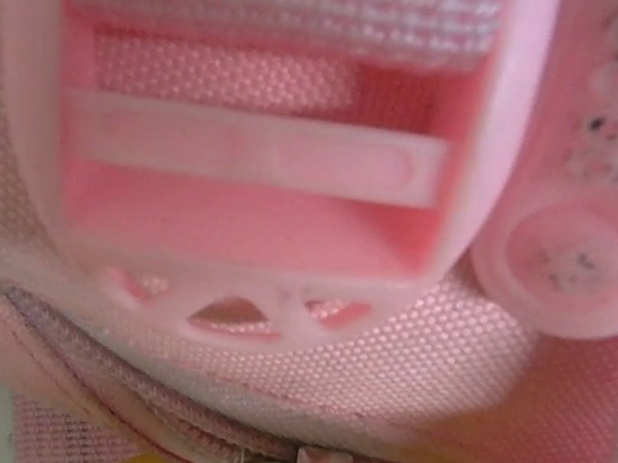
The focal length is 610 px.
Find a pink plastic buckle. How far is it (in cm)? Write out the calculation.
Location: (272, 103)
Endpoints: (9, 120), (526, 120)
Apparent span = 526 - 9 = 517 px
Real span ≈ 4.2 cm
Distance from the camera = focal length · real span / apparent span = 610 · 4.2 / 517 = 5.0 cm
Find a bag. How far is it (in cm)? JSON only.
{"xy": [169, 160], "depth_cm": 5.1}
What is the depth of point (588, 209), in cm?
4.9
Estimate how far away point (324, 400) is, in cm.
7.1
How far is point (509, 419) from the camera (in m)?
0.065
